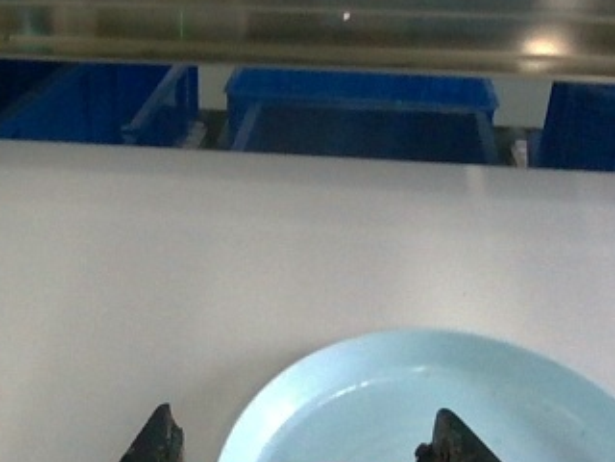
### What distance is the shallow pale blue round plate located at (x=604, y=451) from the camera at? Reply in plain English.
Roughly 32.1 cm from the viewpoint.

### How far are pixel (x=279, y=260) and the shallow pale blue round plate located at (x=604, y=451) from each other? Reply in plain English.
Around 18.5 cm, point to point.

### Estimate depth: pixel (x=396, y=256). Reply in plain English.
Looks like 42.8 cm.

### What is the distance between the camera and pixel (x=279, y=260)? Reply in plain English.
I'd say 42.3 cm.

### Range to pixel (x=225, y=206)? Reply in plain English.
46.2 cm.

